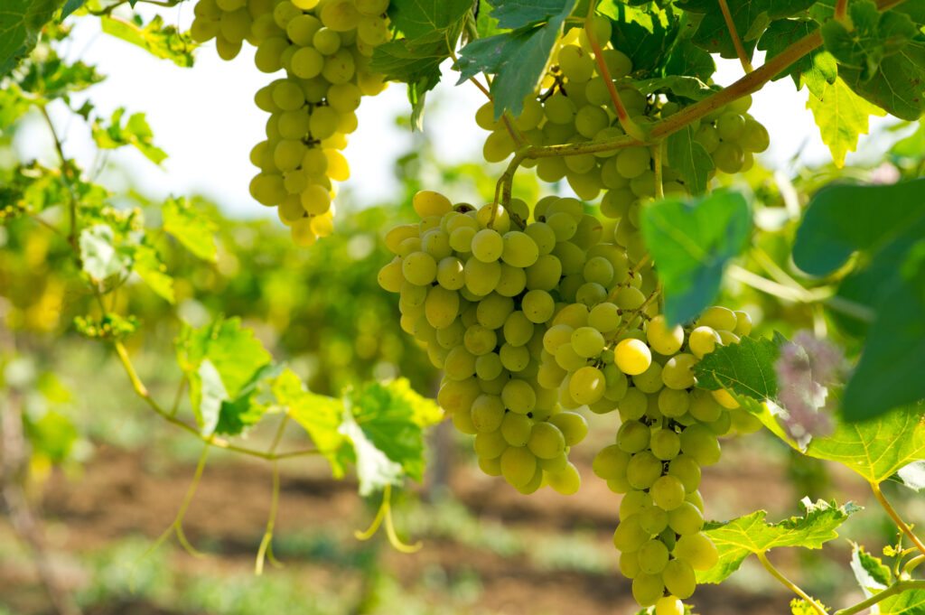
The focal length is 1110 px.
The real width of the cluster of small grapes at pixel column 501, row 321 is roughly 13 centimetres.
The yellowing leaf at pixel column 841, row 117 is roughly 6 centimetres across.
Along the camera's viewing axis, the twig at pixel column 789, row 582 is 66 centimetres out.
